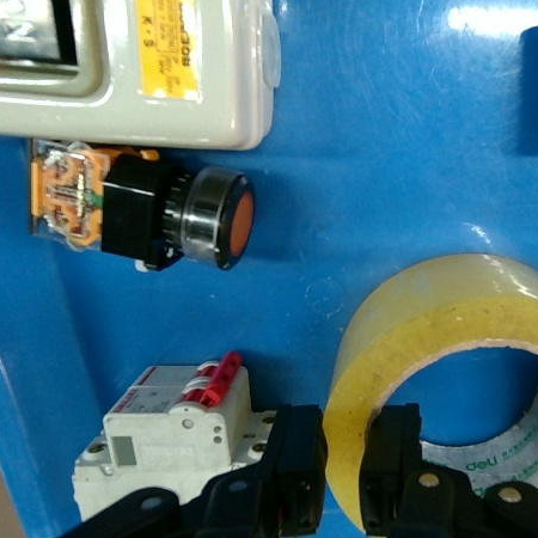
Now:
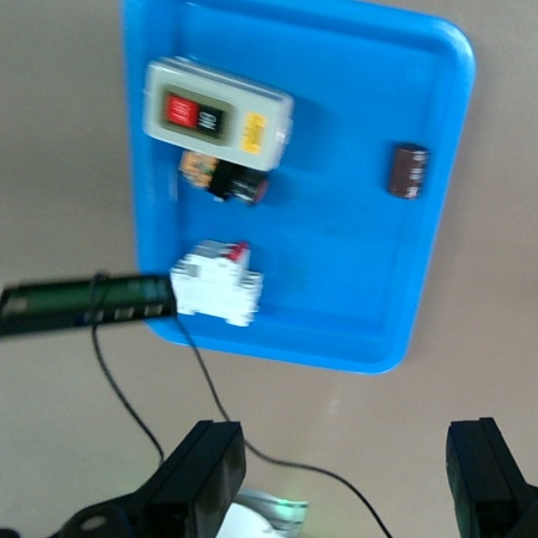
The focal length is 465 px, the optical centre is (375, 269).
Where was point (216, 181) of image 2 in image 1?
[124, 219]
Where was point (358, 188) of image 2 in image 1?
[464, 166]
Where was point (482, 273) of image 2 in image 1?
out of view
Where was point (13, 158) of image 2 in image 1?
out of view
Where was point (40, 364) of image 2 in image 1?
out of view
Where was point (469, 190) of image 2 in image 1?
out of view
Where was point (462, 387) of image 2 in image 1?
out of view
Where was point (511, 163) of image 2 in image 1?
out of view
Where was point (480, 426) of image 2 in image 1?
on the gripper
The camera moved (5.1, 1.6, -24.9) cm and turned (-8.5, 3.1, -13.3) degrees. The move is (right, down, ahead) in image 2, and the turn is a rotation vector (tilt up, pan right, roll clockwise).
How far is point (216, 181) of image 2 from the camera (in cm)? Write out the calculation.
In image 1: (124, 219)
Lens distortion: small
Without the rotation = (124, 219) rotated by (8.5, -3.1, 13.3) degrees = (108, 81)
Parallax in x = 108 - 216 = -108 px
Pixels from centre = 108 - 375 = -267 px
Depth = (focal length * move right - pixels from centre * move ahead) / parallax = (465 * 5.1 - (-267) * (-24.9)) / (-108) = (2371.5 - 6648.3) / (-108) = -4276.8 / (-108) = 39.6 cm
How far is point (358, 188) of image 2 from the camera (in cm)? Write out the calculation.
In image 1: (464, 166)
Lens distortion: small
Without the rotation = (464, 166) rotated by (8.5, -3.1, 13.3) degrees = (472, 114)
Parallax in x = 472 - 358 = 114 px
Pixels from centre = 472 - 375 = 97 px
Depth = (focal length * move right - pixels from centre * move ahead) / parallax = (465 * 5.1 - 97 * (-24.9)) / 114 = (2371.5 - (-2415.3)) / 114 = 4786.8 / 114 = 42.0 cm
